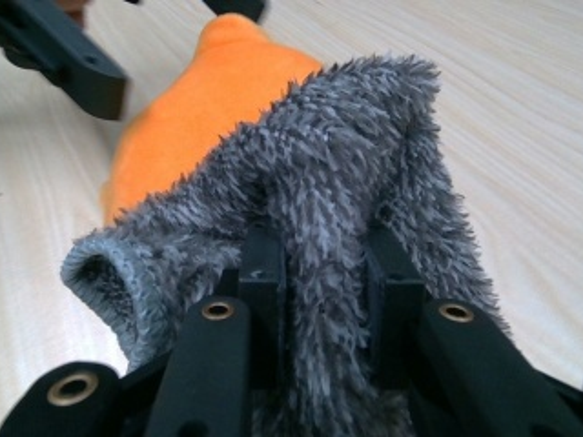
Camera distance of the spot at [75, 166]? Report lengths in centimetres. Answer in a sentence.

The spot at [75, 166] has a depth from the camera of 25.3 cm.

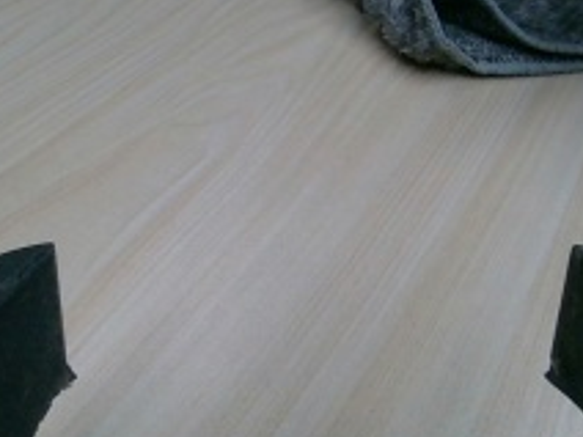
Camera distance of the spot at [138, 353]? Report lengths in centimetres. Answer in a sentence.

The spot at [138, 353] has a depth from the camera of 16.6 cm.

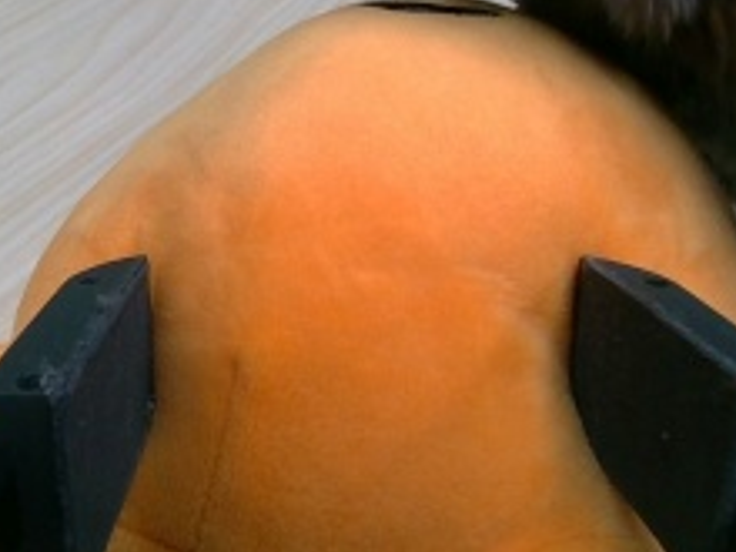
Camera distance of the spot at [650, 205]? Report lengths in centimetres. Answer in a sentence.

The spot at [650, 205] has a depth from the camera of 10.1 cm.

